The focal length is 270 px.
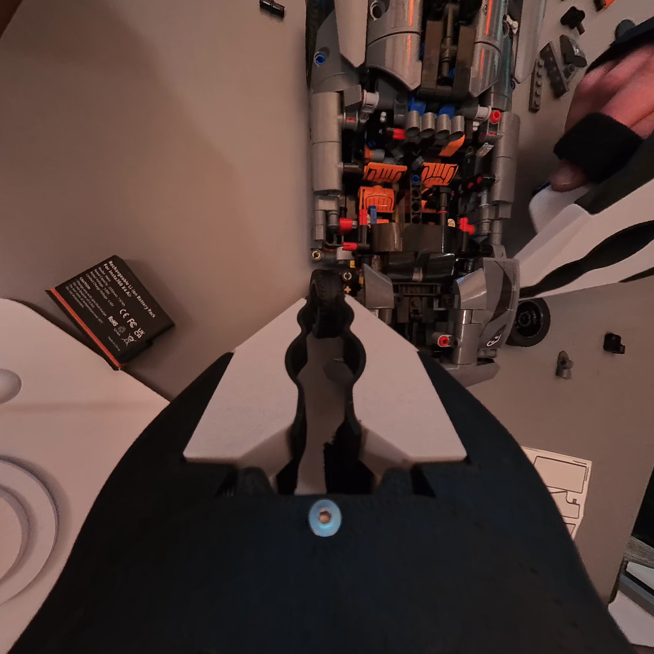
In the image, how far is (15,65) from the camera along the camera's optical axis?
0.157 m

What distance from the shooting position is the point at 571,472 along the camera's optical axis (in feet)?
0.782

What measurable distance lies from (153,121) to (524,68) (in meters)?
0.214

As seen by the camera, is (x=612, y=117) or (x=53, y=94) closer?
(x=612, y=117)

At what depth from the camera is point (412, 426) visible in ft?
0.228

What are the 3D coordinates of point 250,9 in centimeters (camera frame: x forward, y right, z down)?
(18.2, -5.1, -21.1)

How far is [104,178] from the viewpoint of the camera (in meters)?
0.166

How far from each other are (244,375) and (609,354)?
322 mm

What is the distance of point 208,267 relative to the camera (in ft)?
0.587

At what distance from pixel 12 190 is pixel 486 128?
0.888 feet

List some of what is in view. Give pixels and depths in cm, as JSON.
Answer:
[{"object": "small black wheel", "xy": [325, 290], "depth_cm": 15.1}, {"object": "black battery pack", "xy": [109, 311], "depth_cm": 15.7}]

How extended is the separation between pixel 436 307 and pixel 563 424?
183 millimetres

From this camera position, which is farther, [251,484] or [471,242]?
[471,242]

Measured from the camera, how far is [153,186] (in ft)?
0.564

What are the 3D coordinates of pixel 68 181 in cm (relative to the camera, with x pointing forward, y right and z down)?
(16.2, -15.3, -8.6)

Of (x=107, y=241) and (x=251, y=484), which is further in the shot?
(x=107, y=241)

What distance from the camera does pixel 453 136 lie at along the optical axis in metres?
0.146

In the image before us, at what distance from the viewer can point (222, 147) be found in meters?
0.180
